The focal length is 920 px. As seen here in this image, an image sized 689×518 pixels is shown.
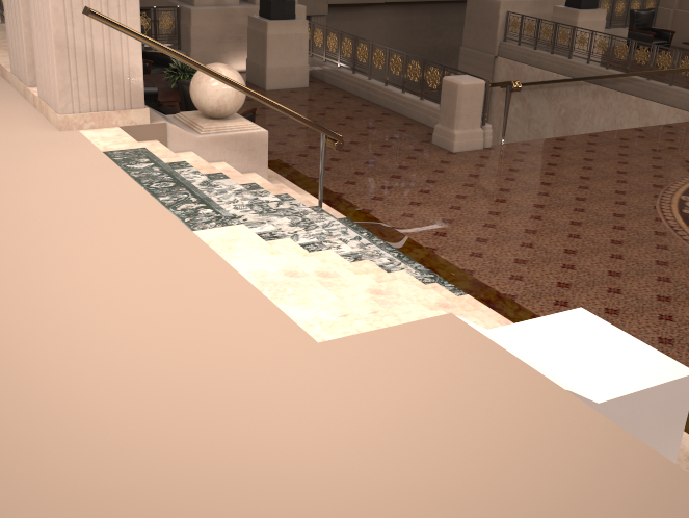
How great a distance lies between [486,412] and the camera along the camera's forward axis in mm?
3726

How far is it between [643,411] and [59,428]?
2669mm

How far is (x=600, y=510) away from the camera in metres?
3.16

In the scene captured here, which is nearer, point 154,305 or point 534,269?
point 154,305

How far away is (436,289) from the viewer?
6.49 metres

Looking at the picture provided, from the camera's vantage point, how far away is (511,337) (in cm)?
471

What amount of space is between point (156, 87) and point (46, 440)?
7575mm

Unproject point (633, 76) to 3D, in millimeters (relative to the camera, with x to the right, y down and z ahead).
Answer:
(4521, -2843, 14526)

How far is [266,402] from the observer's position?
3.72 m

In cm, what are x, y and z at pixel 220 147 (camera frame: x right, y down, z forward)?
(-108, -97, 810)

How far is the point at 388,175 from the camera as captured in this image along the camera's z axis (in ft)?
32.7

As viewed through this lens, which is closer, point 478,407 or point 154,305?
point 478,407

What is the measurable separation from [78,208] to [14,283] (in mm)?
1151

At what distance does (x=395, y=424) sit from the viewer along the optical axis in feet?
11.8

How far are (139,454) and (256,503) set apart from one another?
0.53 m

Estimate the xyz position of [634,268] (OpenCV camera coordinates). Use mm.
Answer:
(2478, 87, 7828)

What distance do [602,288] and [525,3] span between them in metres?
10.9

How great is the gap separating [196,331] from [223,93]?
4259 mm

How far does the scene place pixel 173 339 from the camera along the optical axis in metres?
4.19

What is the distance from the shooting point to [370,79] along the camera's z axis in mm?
13307

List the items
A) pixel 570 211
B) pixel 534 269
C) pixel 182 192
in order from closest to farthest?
pixel 182 192, pixel 534 269, pixel 570 211

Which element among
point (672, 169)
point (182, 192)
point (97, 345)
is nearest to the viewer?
point (97, 345)

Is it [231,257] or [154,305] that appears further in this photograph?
[231,257]
